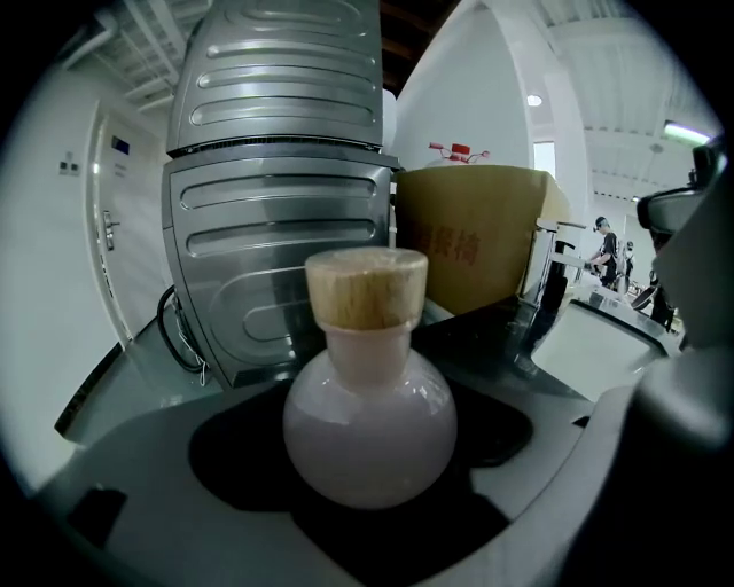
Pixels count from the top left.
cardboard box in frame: Yes
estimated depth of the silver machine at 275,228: 31.0 centimeters
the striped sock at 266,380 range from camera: Striped sock not visible
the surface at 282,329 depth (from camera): 39.0 centimeters
